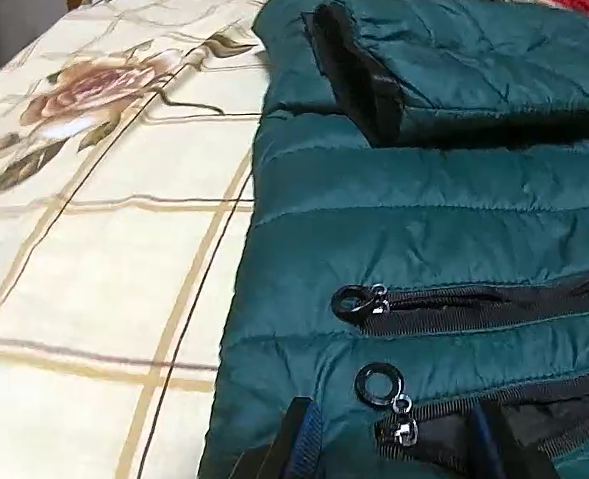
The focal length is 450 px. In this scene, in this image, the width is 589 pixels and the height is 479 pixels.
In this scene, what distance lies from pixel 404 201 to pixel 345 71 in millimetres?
92

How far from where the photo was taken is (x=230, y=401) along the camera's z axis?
0.117 meters

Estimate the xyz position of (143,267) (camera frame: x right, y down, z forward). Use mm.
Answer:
(-68, 11, 196)

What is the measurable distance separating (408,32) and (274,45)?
108 millimetres

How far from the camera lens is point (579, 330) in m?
0.118

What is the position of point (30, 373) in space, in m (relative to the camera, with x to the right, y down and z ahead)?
(-0.113, 0.049, 0.160)

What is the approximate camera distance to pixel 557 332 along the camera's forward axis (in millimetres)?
119

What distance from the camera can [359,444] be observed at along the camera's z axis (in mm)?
103

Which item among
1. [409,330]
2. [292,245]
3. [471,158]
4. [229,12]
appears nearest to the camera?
[409,330]

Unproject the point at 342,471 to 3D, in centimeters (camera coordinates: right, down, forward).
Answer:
(1.0, 5.6, 9.9)

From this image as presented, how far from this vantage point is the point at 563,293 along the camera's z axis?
13.0cm

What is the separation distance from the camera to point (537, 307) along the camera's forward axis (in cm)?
12.7

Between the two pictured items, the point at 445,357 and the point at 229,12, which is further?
the point at 229,12

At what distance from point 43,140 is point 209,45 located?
0.597 feet

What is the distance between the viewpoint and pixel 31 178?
0.270 meters

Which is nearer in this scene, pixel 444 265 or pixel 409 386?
pixel 409 386

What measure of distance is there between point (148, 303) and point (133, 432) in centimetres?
5.6

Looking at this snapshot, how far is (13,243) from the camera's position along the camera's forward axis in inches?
8.73

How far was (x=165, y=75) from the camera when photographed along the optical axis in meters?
0.367

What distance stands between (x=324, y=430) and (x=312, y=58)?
209mm

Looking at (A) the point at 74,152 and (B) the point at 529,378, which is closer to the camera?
(B) the point at 529,378

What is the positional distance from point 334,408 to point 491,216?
9.7 cm

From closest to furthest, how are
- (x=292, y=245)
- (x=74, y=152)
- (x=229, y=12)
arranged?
1. (x=292, y=245)
2. (x=74, y=152)
3. (x=229, y=12)
